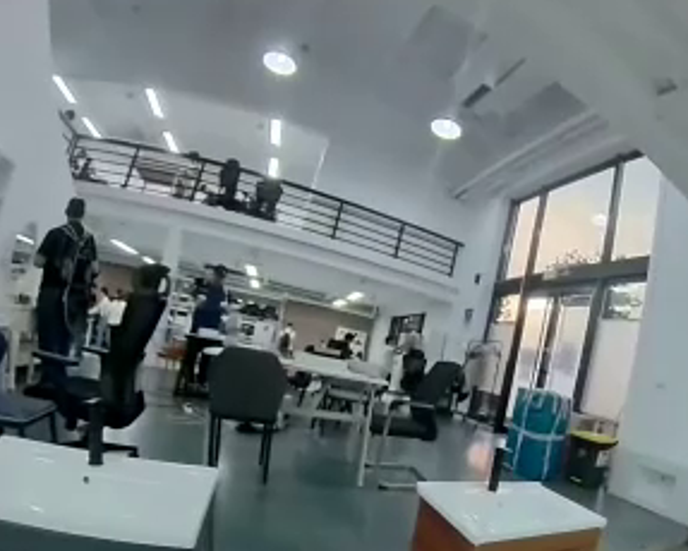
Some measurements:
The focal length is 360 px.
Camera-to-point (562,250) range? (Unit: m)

Roughly 4.95 metres.

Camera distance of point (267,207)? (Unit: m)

Roughly 6.68 metres.

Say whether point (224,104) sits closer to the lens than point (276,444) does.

No.

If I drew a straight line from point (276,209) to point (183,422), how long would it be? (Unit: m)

Roughly 4.34 metres.

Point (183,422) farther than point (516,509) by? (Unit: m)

Roughly 2.08 metres.

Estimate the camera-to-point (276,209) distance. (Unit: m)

Roughly 6.70 metres.

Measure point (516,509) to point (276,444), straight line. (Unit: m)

Roughly 2.30 metres.

